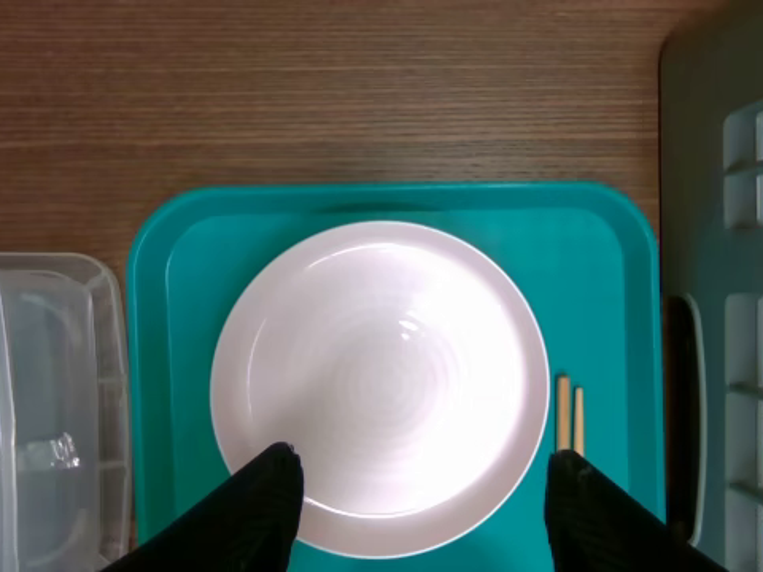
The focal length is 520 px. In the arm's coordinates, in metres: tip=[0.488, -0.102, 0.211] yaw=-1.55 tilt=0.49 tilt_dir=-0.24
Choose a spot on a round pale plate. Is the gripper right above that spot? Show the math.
Round pale plate: at (380, 364)
Where the gripper would land: (375, 350)
Error right in the image ≈ 0.003 m
Error up in the image ≈ -0.008 m
Image right, in the arm's axes = (cos(yaw), sin(yaw)) = (cos(-1.55), sin(-1.55)) = (0.021, -1.000)
Image up, in the arm's axes = (-sin(yaw), cos(yaw)) = (1.000, 0.021)
Move = error right × image right + error up × image up = 0.003 × (0.021, -1.000) + (-0.008) × (1.000, 0.021) = (-0.008, -0.003) m
New position = tip + move = (0.488, -0.102) + (-0.008, -0.003) = (0.480, -0.105) m
Length of the move = √((-0.008)² + (-0.003)²) = 0.009 m
Lined up (within 0.02 m)? 0.009 < 0.02, so yes
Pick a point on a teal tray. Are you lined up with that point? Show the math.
Teal tray: at (563, 232)
Where the gripper would land: (375, 350)
Error right in the image ≈ 0.113 m
Error up in the image ≈ 0.072 m
Image right, in the arm's axes = (cos(yaw), sin(yaw)) = (cos(-1.55), sin(-1.55)) = (0.021, -1.000)
Image up, in the arm's axes = (-sin(yaw), cos(yaw)) = (1.000, 0.021)
Move = error right × image right + error up × image up = 0.113 × (0.021, -1.000) + 0.072 × (1.000, 0.021) = (0.074, -0.111) m
New position = tip + move = (0.488, -0.102) + (0.074, -0.111) = (0.562, -0.213) m
Length of the move = √(0.074² + (-0.111)²) = 0.133 m
Lined up (within 0.02 m)? 0.133 ≥ 0.02, so no
